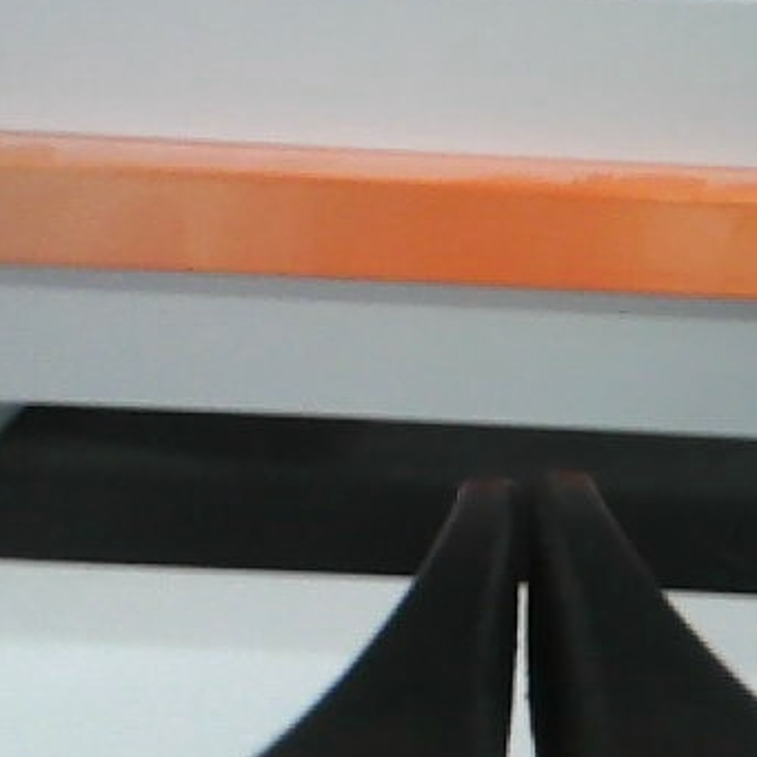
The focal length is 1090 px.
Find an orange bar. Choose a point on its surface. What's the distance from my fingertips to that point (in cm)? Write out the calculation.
Where the fingertips would meet: at (523, 549), depth ≈ 12.0 cm
Orange bar: at (549, 227), depth ≈ 21.7 cm
Ahead = object depth - fingertip depth = 21.7 - 12.0 = 9.7 cm
Right of the fingertips ≈ 0.5 cm
Down from the fingertips ≈ -4.0 cm
Total distance = √(ahead² + right² + down²) = √(9.7² + 0.5² + (-4.0)²) = 10.5 cm
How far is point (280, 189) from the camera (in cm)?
21.5
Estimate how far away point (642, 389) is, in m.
0.240
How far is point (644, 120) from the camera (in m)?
0.231
